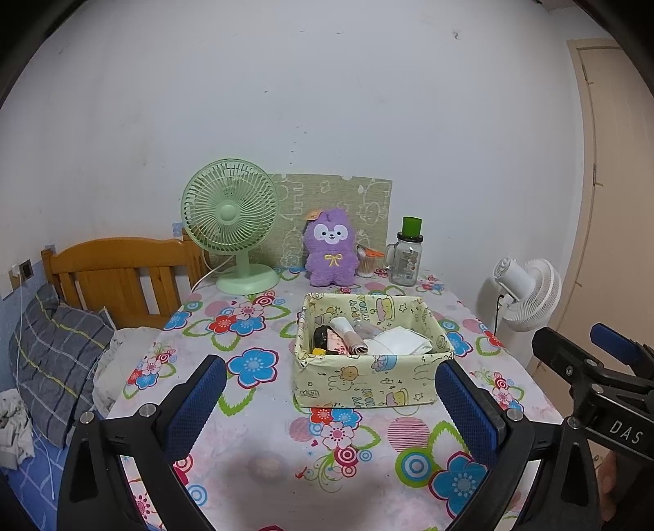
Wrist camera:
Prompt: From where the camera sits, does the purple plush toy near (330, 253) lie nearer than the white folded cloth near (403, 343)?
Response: no

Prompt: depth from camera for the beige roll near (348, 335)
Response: 33.1 cm

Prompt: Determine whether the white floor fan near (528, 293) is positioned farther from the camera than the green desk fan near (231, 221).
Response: yes

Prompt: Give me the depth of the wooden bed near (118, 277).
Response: 67.5 cm

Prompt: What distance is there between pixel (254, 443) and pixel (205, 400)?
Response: 22.3 cm

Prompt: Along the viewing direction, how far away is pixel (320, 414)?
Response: 29.9 cm

